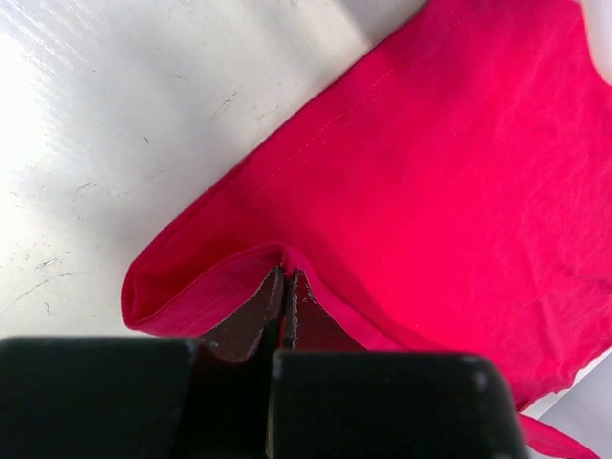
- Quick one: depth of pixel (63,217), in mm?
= 152
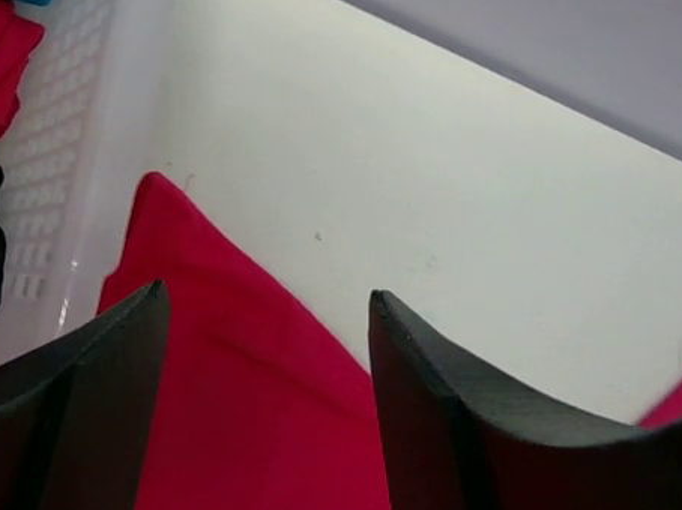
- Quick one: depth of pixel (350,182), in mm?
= 346
